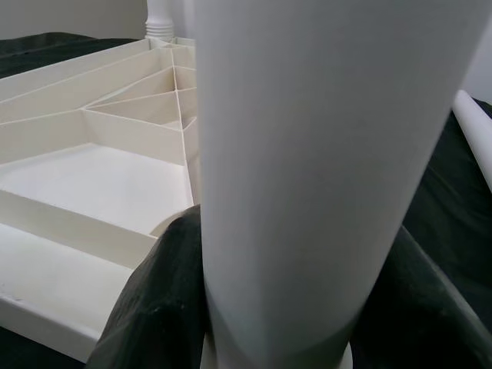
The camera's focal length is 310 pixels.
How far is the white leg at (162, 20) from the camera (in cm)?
54.2
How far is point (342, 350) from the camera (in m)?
0.06
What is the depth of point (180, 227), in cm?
6.8
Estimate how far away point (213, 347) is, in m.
0.07
